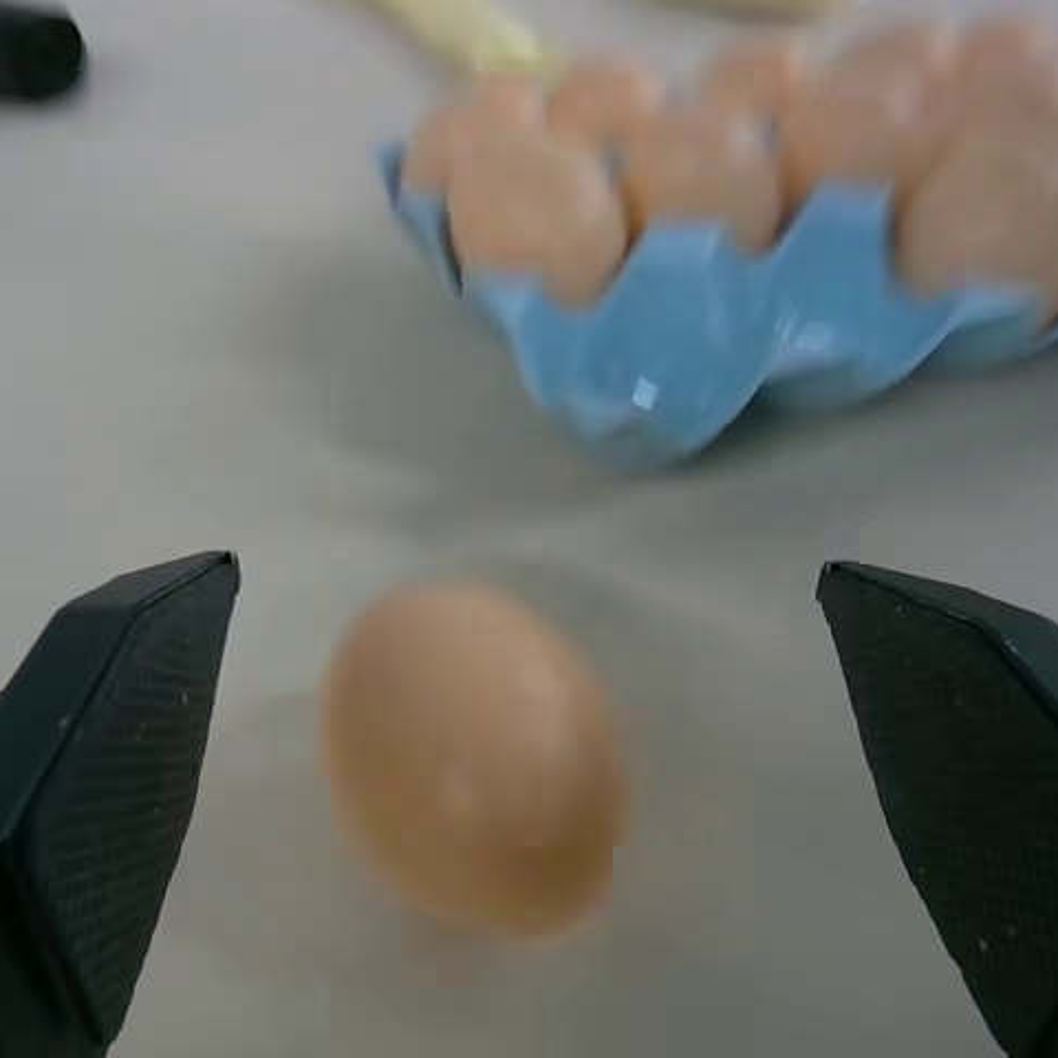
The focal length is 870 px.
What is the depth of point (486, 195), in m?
0.202
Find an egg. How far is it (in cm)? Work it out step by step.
Pixel: (532, 199)
Opposite edges: (518, 274), (563, 142)
Apparent size = √((563 - 518)² + (274 - 142)²) = 139 px
Actual size ≈ 3.4 cm
Depth = focal length × actual size / apparent size = 870 × 3.4 / 139 = 21.3 cm
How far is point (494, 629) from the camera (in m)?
0.117
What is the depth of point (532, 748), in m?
0.106
